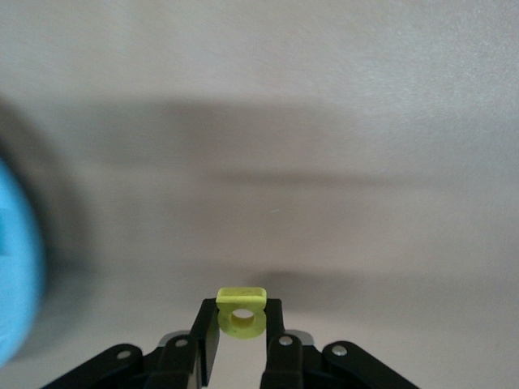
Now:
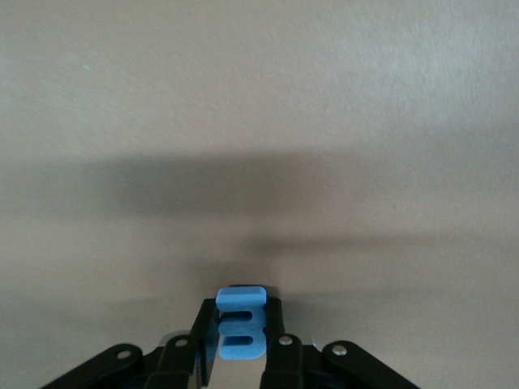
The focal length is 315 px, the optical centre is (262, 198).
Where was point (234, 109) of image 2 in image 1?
[392, 262]
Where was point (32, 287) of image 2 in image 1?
hidden
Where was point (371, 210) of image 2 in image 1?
[479, 345]
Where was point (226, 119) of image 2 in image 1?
[383, 268]
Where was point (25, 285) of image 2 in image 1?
hidden
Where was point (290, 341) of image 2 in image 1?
on the gripper
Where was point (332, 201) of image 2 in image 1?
[450, 335]
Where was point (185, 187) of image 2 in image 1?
[334, 309]
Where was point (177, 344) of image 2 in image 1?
on the gripper
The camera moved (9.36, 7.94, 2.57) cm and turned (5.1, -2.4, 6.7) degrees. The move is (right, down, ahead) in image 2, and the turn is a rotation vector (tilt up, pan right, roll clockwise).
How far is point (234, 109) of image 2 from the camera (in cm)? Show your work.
Match in image 1: (392, 262)
Lens distortion: small
Corrected for the turn = (392, 262) rotated by (-5.1, 2.4, -6.7) degrees = (419, 276)
Shift in x = 419 - 234 = 185 px
Pixels from centre = 419 - 262 = 157 px
Depth = (focal length × move right - pixels from centre × move ahead) / shift = (315 × 9.36 - 157 × 2.57) / 185 = (2948.4 - 403.49) / 185 = 2544.91 / 185 = 13.8 cm
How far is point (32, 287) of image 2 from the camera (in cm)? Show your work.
Match in image 1: hidden, so can't triangulate
Depth by eye ≈ 16.9 cm
